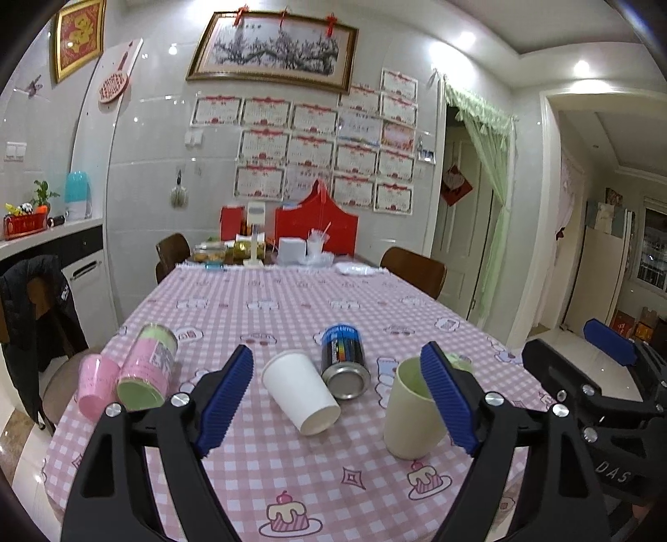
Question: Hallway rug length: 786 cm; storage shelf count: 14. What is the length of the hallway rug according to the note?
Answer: The hallway rug is listed as 786 cm long.

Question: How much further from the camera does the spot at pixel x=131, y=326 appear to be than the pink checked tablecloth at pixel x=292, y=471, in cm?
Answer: 18.2

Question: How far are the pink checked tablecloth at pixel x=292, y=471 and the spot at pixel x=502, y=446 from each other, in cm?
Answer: 23.1

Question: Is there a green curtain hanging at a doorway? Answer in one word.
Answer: Yes

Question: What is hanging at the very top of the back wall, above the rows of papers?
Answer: A framed picture of a tree

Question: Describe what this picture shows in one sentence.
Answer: Black gripper jaws with blue pads reach toward cups and cans on a dining table with a checked cloth, in a room with certificates on the wall.

